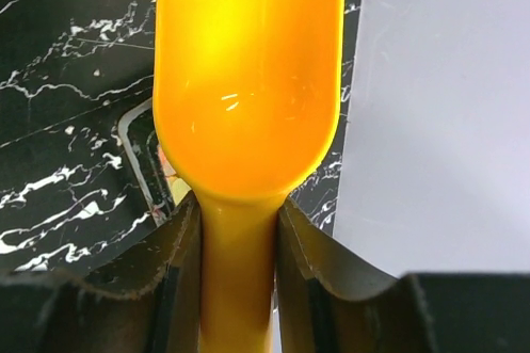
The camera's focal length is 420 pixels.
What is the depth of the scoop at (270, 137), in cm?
12.1
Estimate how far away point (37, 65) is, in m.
0.287
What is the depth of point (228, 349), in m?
0.126
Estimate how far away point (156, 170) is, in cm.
34.1
